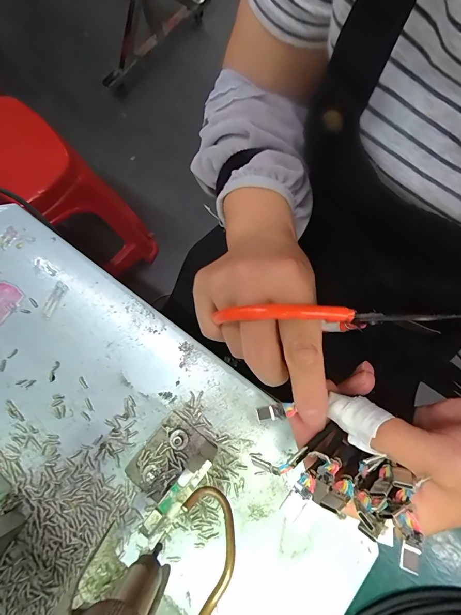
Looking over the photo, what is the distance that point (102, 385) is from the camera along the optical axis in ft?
0.728

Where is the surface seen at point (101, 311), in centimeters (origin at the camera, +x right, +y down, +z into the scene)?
(-9.6, 0.3, 23.3)

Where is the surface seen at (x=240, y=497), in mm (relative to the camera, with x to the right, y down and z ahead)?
(6, 123, 202)

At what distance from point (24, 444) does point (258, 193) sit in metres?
0.245

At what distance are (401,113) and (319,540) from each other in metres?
0.268

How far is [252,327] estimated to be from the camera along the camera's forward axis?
0.158m

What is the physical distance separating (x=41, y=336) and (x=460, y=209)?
29.2 cm

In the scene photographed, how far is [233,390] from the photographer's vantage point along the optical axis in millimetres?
217

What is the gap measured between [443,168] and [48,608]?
0.361m

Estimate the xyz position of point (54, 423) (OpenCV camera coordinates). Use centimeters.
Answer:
(-12.2, 8.1, 21.8)

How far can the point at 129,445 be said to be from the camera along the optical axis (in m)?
0.212

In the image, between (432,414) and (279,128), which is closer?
(432,414)

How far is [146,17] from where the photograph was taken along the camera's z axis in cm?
106.3

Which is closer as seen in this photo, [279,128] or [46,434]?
[46,434]

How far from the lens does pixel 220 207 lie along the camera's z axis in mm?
260

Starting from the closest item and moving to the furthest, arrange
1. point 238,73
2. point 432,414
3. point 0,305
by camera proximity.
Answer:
point 432,414
point 0,305
point 238,73

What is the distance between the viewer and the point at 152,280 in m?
1.082

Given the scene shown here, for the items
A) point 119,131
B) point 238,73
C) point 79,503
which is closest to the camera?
point 79,503

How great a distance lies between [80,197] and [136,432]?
62.2 cm

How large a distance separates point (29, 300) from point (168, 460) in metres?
0.156

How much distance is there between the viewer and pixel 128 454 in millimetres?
211

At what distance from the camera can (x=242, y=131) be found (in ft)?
0.851

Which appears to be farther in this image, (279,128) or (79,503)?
(279,128)
